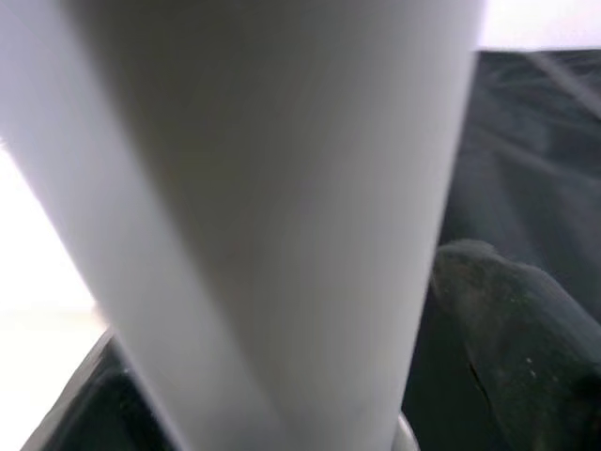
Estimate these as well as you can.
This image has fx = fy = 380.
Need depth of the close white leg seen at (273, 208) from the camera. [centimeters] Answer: 6.1 centimeters
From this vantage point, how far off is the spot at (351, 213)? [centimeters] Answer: 6.8 centimeters
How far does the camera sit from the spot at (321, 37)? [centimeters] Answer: 6.4 centimeters
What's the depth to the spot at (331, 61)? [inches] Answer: 2.5 inches
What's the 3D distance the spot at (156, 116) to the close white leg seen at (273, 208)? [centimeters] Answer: 3.4 centimeters
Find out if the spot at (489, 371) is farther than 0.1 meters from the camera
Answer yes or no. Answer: no
